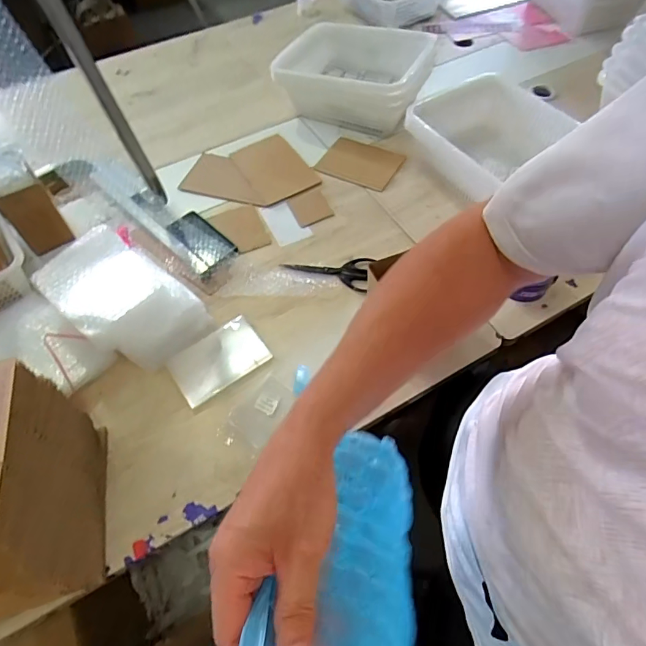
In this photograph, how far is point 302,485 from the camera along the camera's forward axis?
289 millimetres

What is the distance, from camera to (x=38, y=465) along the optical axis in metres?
0.576

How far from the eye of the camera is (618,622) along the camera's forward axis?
249 mm

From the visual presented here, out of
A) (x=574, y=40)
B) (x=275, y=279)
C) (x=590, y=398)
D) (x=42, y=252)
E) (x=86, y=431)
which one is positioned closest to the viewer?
(x=590, y=398)

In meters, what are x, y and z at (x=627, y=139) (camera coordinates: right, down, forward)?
(0.181, -0.109, 0.259)

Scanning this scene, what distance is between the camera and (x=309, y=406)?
30.9cm

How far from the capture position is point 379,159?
1.137 meters

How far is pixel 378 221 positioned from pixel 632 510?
0.806 metres

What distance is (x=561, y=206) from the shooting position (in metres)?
0.301

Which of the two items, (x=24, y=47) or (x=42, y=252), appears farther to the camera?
(x=42, y=252)

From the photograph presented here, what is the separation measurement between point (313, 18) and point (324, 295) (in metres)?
1.294

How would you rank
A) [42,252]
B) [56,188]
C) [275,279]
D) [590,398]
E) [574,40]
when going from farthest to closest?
1. [574,40]
2. [56,188]
3. [42,252]
4. [275,279]
5. [590,398]

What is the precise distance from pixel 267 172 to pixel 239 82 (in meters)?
0.572

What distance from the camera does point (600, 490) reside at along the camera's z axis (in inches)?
10.36

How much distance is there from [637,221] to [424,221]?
72.0 centimetres

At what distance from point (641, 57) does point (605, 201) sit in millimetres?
1036

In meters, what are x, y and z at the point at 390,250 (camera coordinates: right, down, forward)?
(0.142, -0.151, 0.931)

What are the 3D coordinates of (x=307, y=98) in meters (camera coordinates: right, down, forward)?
(-0.038, -0.566, 1.121)

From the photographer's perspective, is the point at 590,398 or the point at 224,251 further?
the point at 224,251

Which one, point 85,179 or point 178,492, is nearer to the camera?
point 178,492

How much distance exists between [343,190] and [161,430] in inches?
25.00

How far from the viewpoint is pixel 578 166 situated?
286mm

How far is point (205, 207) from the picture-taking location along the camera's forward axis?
106.3 cm
